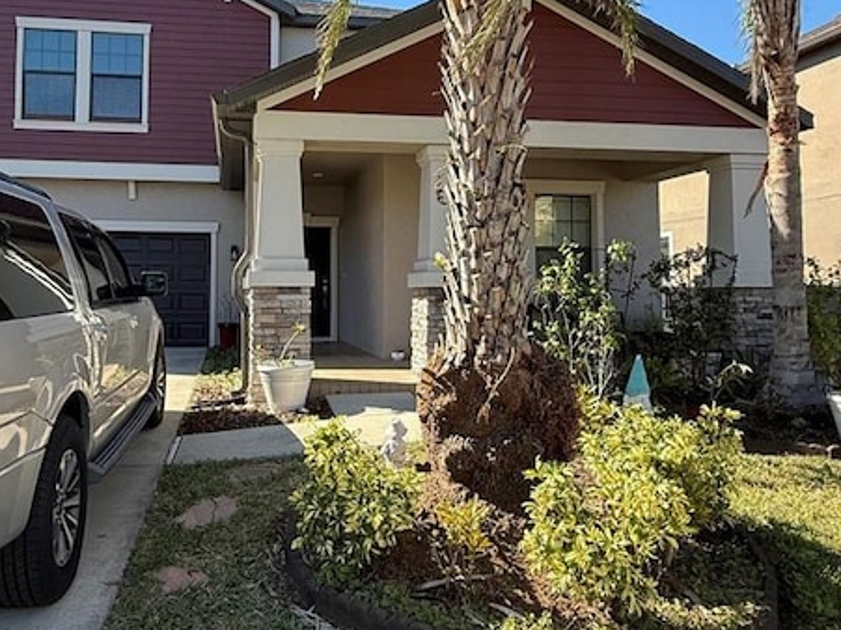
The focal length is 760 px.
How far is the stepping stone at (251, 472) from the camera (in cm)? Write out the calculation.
Edge pixels: (228, 475), (276, 471)
Real size ≈ 37.7 cm
Size in pixels = sqrt((276 - 228)^2 + (475 - 471)^2) = 48 px
Depth = focal length * real size / size in pixels = 760 * 37.7 / 48 = 596.9 cm
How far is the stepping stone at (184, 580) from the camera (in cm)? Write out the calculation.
Edge pixels: (157, 585), (206, 575)
Real size ≈ 27.0 cm
Size in pixels = sqrt((206 - 157)^2 + (585 - 575)^2) = 50 px
Depth = focal length * real size / size in pixels = 760 * 27.0 / 50 = 410.4 cm
